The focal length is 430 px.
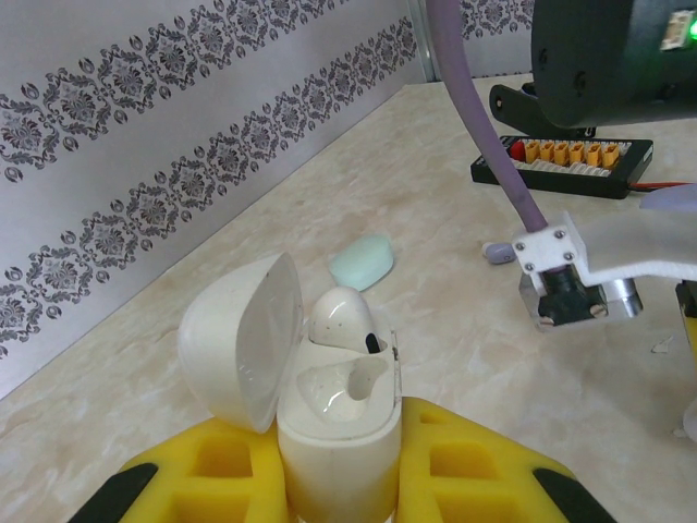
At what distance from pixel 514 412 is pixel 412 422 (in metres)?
0.20

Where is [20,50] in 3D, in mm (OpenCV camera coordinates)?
(-300, -200, 396)

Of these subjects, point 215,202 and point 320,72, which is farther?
point 320,72

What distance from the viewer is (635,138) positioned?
409 millimetres

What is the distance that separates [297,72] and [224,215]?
23.3 centimetres

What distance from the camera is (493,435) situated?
71 mm

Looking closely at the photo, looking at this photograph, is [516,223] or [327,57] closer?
[516,223]

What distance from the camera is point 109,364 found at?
16.49 inches

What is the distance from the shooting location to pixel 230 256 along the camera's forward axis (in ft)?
1.66

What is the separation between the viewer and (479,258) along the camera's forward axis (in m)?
0.35

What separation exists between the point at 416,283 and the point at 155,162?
34.4 cm

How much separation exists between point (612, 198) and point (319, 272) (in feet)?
0.86

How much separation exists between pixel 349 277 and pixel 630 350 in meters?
0.20

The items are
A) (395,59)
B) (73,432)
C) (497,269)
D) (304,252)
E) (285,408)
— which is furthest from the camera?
(395,59)

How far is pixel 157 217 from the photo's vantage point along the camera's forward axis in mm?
514

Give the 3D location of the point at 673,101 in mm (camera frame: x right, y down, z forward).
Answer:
(79, -39, 101)

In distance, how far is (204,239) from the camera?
22.12 inches

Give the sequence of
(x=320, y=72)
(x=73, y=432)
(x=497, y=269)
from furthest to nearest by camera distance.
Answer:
1. (x=320, y=72)
2. (x=73, y=432)
3. (x=497, y=269)

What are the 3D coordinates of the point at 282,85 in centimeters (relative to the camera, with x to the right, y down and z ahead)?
(-8.2, -25.2, 60.1)

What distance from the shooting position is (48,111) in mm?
420

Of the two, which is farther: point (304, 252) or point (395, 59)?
point (395, 59)

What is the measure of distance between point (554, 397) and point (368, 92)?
60.3cm

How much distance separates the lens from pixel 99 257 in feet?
1.57
